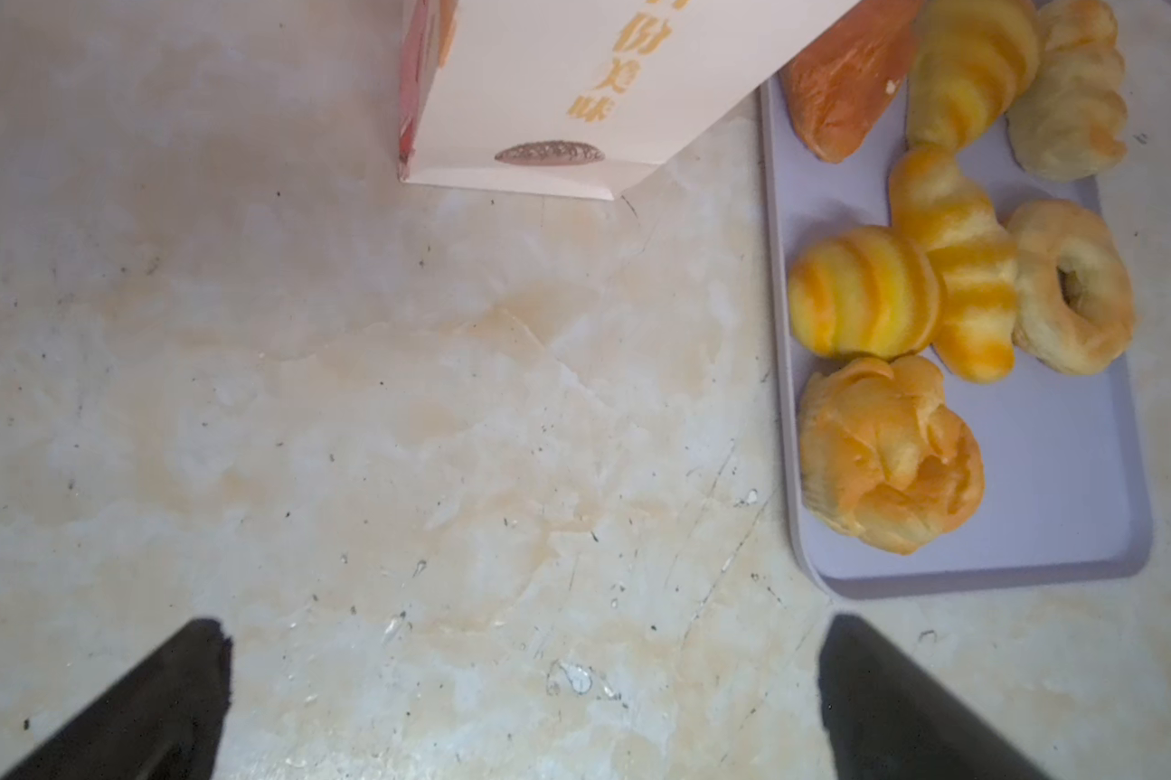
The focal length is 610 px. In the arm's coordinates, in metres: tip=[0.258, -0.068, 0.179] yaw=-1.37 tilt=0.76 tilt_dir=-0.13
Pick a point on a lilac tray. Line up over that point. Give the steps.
Lilac tray: at (1062, 519)
Where the gripper would land: (393, 539)
Gap right in the picture ≈ 0.398 m
Gap up in the picture ≈ -0.002 m
Picture right, in the arm's axes = (cos(yaw), sin(yaw)) = (cos(-1.37), sin(-1.37)) = (0.199, -0.980)
Picture up, in the arm's axes = (-sin(yaw), cos(yaw)) = (0.980, 0.199)
Move = gap right · picture right + gap up · picture up = 0.398 · (0.199, -0.980) + (-0.002) · (0.980, 0.199) = (0.077, -0.390) m
New position = tip + move = (0.258, -0.068) + (0.077, -0.390) = (0.335, -0.458) m
Distance to move = √(0.077² + (-0.390)²) = 0.398 m
Lined up before the move (within 0.02 m)? 0.398 ≥ 0.02, so no
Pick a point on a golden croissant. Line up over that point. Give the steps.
Golden croissant: at (941, 210)
Where the gripper would land: (393, 539)
Gap right in the picture ≈ 0.293 m
Gap up in the picture ≈ 0.159 m
Picture right, in the arm's axes = (cos(yaw), sin(yaw)) = (cos(-1.37), sin(-1.37)) = (0.199, -0.980)
Picture up, in the arm's axes = (-sin(yaw), cos(yaw)) = (0.980, 0.199)
Move = gap right · picture right + gap up · picture up = 0.293 · (0.199, -0.980) + 0.159 · (0.980, 0.199) = (0.214, -0.255) m
New position = tip + move = (0.258, -0.068) + (0.214, -0.255) = (0.472, -0.323) m
Distance to move = √(0.214² + (-0.255)²) = 0.333 m
Lined up before the move (within 0.02 m)? 0.333 ≥ 0.02, so no
